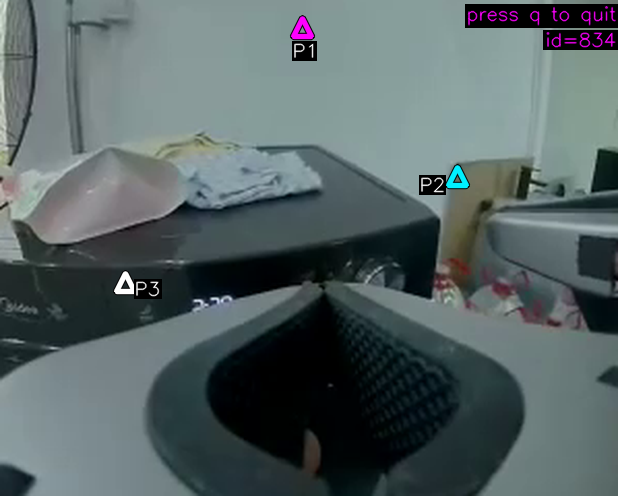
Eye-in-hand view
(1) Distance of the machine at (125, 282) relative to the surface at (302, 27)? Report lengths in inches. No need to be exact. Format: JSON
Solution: {"estimate_in": 37}
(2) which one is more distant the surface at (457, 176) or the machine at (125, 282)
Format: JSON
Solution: {"estimate": "surface at (457, 176)"}
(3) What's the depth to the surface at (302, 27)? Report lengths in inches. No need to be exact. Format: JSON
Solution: {"estimate_in": 33}
